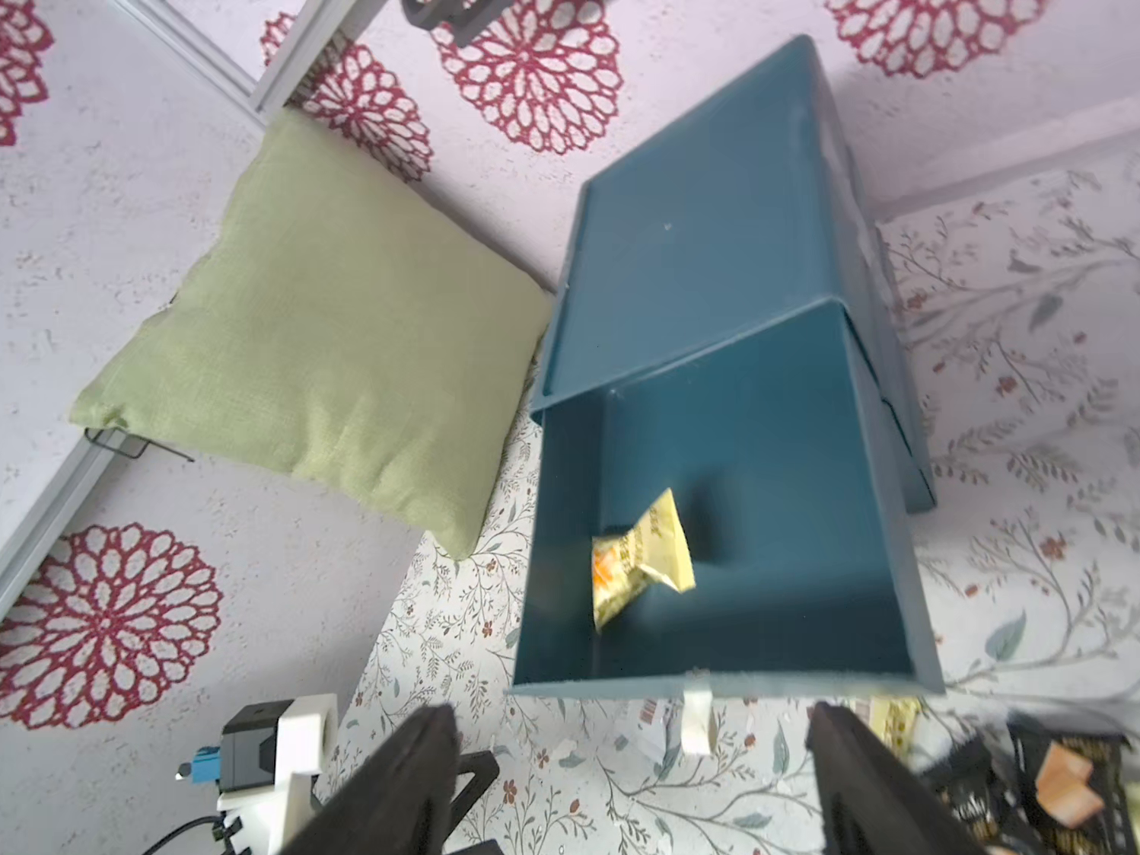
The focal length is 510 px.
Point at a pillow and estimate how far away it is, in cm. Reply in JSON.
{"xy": [335, 353], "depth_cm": 56.7}
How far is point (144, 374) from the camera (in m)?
0.486
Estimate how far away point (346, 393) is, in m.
0.572
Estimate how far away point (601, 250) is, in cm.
34.6
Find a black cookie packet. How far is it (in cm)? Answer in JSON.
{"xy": [1071, 766], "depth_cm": 25.4}
